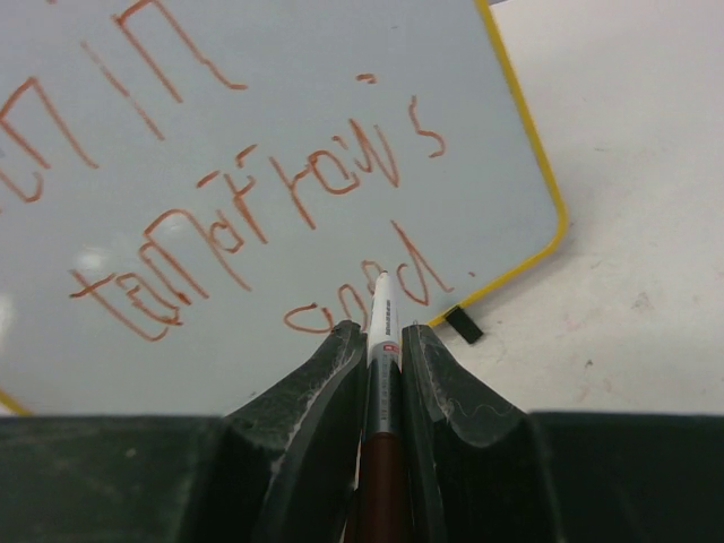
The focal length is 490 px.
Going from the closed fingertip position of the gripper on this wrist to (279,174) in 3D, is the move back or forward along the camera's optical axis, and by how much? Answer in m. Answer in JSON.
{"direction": "forward", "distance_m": 0.116}

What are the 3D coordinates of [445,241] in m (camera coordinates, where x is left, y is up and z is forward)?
(-0.051, 0.018, 0.297)

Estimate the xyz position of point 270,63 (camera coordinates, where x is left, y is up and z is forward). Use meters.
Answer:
(0.044, 0.101, 0.240)

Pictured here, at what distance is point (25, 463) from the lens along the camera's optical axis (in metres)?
0.03

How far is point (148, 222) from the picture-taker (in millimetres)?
267

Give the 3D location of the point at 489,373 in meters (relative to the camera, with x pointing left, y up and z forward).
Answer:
(-0.084, -0.068, 0.320)

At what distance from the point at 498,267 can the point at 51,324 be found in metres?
0.26

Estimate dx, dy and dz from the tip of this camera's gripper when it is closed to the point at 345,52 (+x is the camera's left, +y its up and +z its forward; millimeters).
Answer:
(15, 126, 94)

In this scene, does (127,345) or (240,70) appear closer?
(240,70)

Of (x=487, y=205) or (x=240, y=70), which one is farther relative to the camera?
(x=487, y=205)

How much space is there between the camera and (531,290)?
339 mm

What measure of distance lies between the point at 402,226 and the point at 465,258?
4.8 centimetres

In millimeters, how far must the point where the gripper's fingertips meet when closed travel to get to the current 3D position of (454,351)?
200

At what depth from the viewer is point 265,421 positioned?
7.4 cm

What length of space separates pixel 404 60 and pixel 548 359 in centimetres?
20.2

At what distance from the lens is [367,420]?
0.333 ft

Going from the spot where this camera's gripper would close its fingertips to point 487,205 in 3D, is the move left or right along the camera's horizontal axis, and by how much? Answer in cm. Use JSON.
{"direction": "right", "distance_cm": 6.8}

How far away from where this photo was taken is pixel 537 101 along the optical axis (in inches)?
16.90

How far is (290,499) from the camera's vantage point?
51mm

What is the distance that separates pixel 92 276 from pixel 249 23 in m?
0.16

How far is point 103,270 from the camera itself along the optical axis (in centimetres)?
27.5

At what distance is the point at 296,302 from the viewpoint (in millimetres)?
304

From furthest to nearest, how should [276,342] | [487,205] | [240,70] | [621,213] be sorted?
[621,213]
[276,342]
[487,205]
[240,70]

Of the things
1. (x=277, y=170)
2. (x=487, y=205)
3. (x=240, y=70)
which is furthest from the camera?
(x=487, y=205)

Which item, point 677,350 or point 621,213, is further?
point 621,213

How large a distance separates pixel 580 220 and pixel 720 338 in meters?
0.12

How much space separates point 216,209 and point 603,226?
0.864 ft
